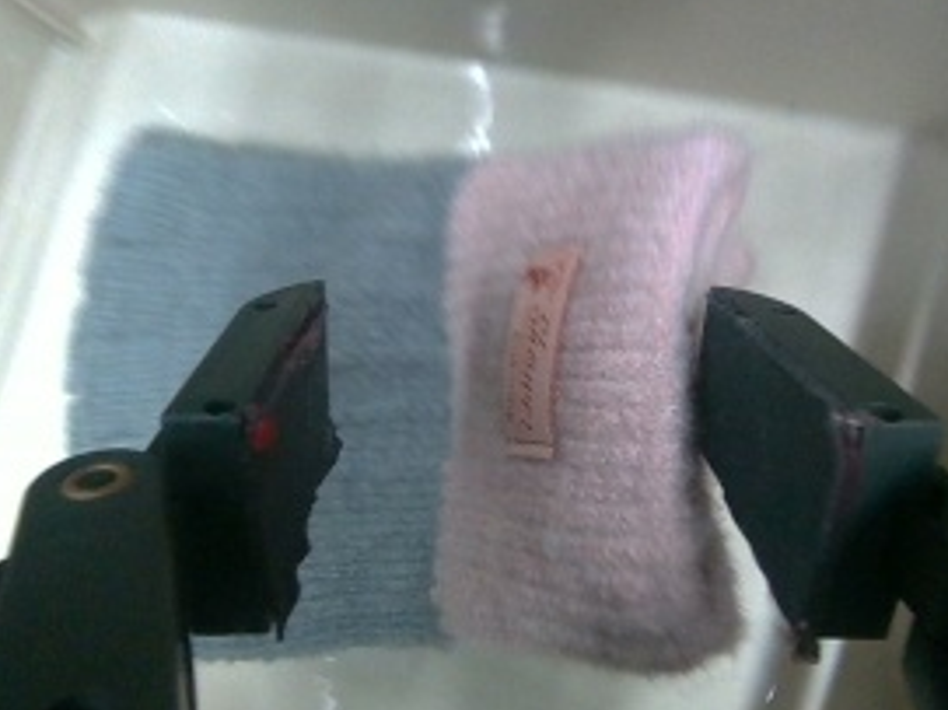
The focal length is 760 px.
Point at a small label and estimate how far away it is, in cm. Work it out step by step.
Position in the image: (550, 274)
Edge pixels: (523, 457), (550, 248)
Size in the image = sqrt((550 - 523)^2 + (457 - 248)^2) = 211 px
Real size: about 3.2 cm
Depth = focal length * real size / size in the image = 760 * 3.2 / 211 = 11.5 cm
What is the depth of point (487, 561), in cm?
11.5
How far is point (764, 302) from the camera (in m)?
0.10
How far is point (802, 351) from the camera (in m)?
0.08
